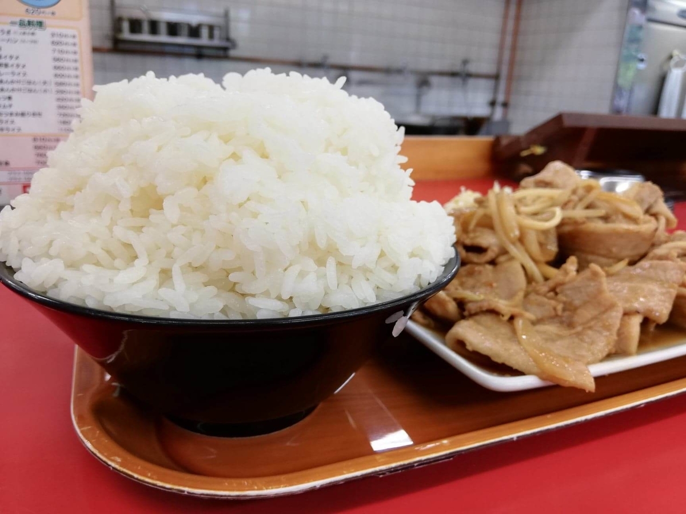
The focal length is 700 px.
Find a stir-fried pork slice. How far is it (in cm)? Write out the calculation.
Location: (553, 333)
Edge pixels: (449, 344), (621, 314)
Apparent size = √((621 − 449)² + (344 − 314)²) = 175 px
Real size ≈ 7.8 cm
Depth = focal length × real size ÷ apparent size = 700 × 7.8 ÷ 175 = 31.2 cm
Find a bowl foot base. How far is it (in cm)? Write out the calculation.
Location: (240, 427)
Edge pixels: (169, 420), (311, 413)
Apparent size = √((311 − 169)² + (420 − 413)²) = 142 px
Real size ≈ 5.3 cm
Depth = focal length × real size ÷ apparent size = 700 × 5.3 ÷ 142 = 26.1 cm
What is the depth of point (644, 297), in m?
0.323
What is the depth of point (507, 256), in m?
0.366
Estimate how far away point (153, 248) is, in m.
0.232
